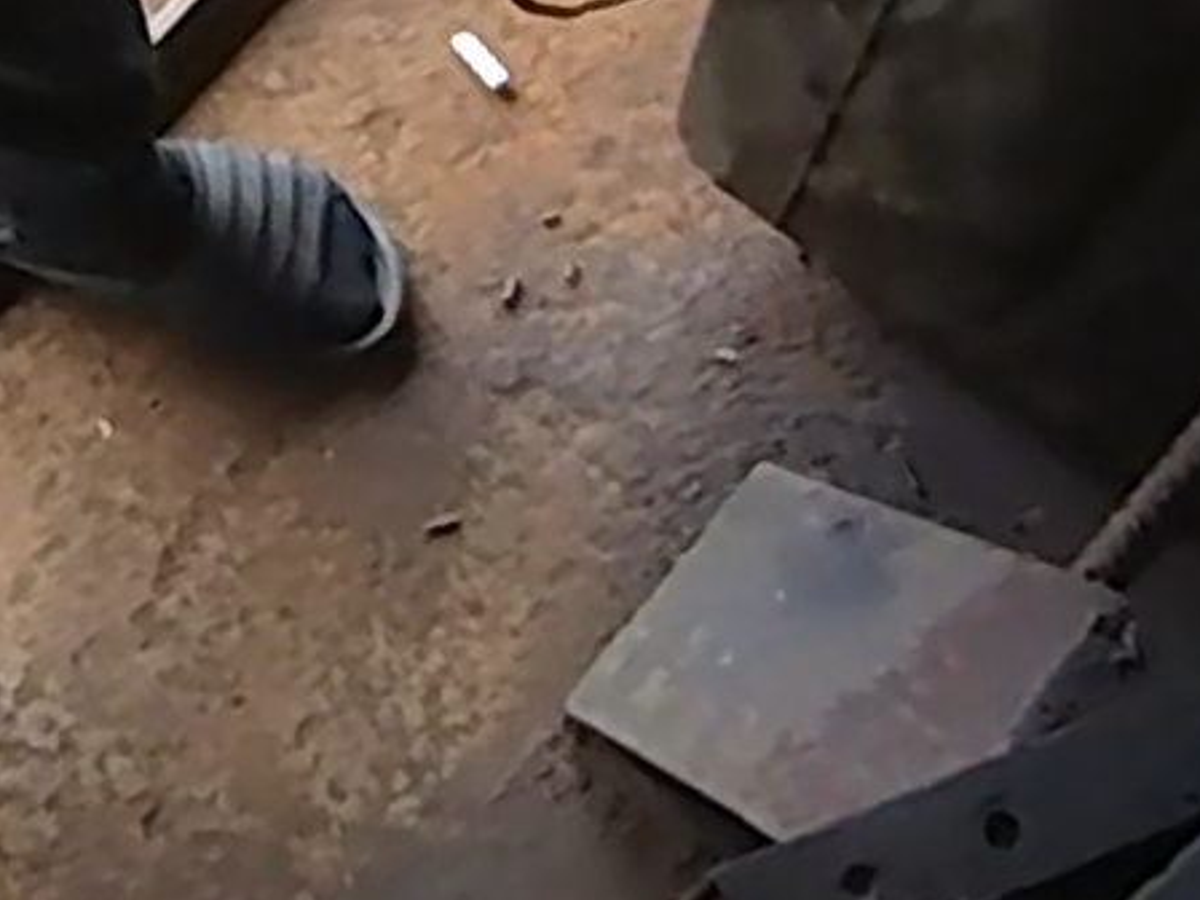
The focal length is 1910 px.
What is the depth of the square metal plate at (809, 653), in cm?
81.1
